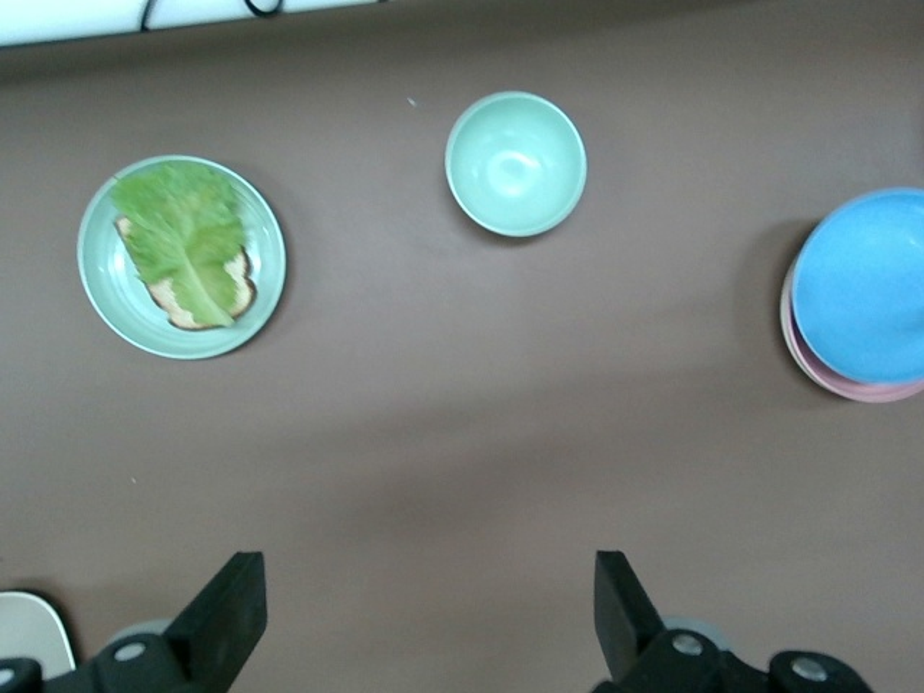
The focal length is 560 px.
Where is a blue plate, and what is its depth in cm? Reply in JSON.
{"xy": [858, 282], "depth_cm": 60.9}
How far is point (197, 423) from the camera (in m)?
0.591
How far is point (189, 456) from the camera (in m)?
0.593
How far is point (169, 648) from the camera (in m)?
0.107
